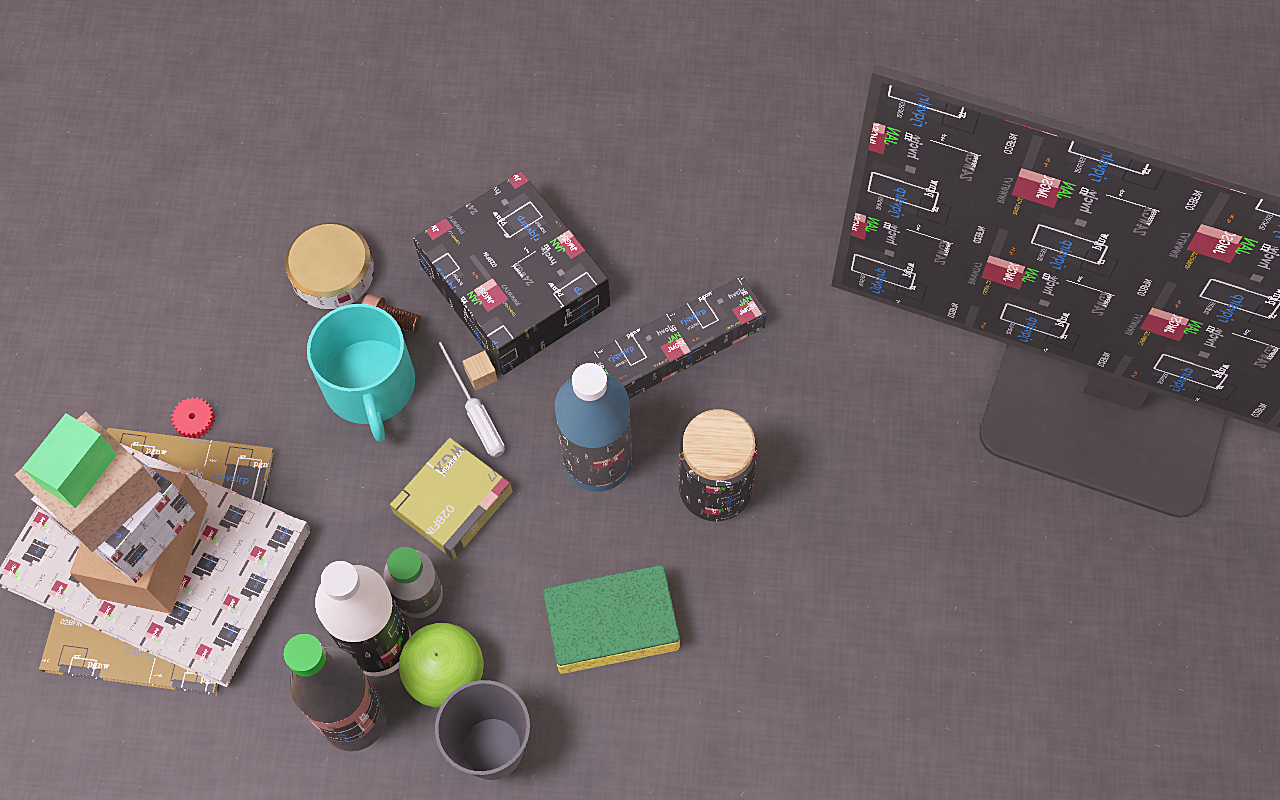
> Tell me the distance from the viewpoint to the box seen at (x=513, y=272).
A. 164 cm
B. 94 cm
A
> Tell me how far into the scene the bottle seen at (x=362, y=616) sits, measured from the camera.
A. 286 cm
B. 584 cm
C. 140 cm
C
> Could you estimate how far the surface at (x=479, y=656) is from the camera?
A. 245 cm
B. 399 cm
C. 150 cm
C
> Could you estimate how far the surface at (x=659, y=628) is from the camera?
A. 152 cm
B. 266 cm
A
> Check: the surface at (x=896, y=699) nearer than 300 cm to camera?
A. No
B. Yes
B
